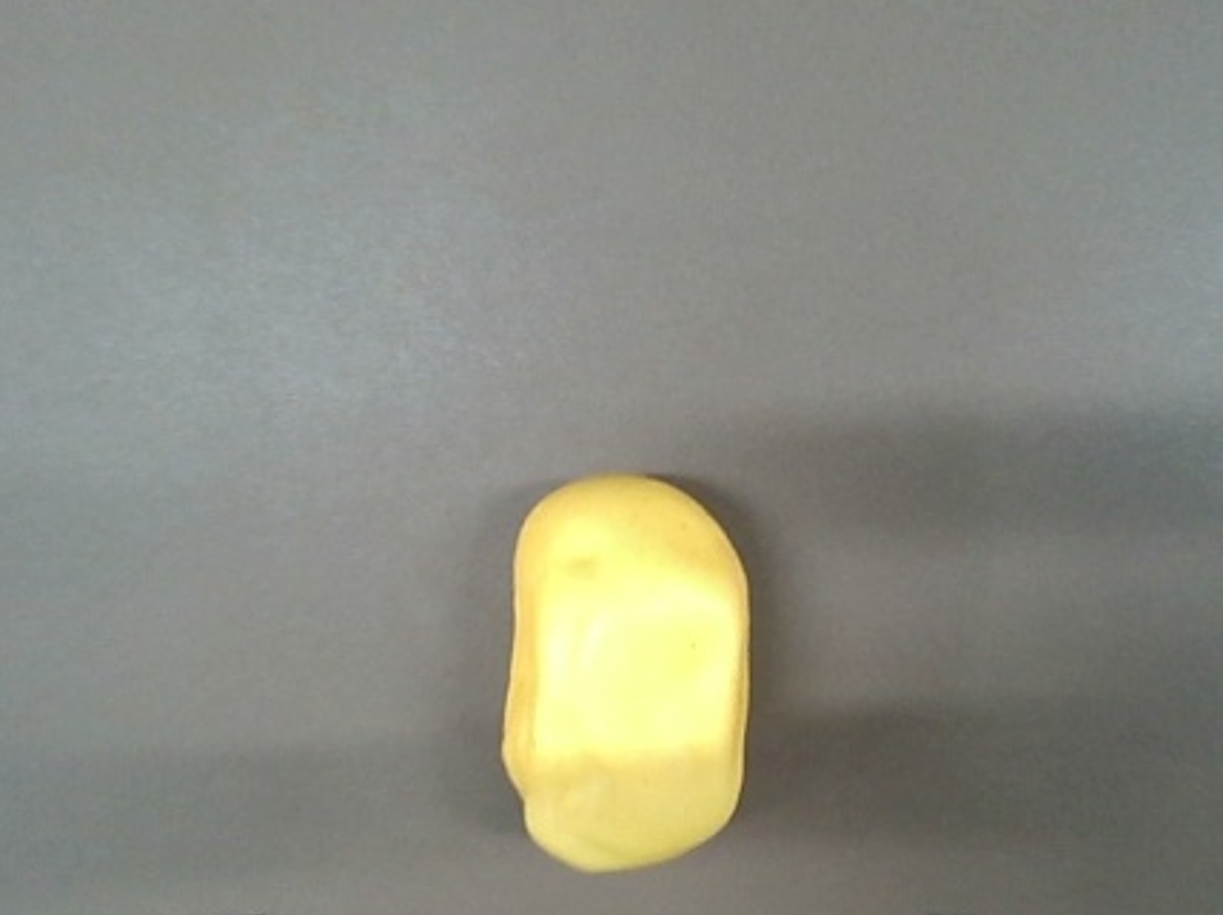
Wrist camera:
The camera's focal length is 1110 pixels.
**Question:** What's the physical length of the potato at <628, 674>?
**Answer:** About 8.5 cm

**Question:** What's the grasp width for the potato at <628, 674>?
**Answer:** About 5.1 cm

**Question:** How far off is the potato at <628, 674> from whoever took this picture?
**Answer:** About 22.8 cm

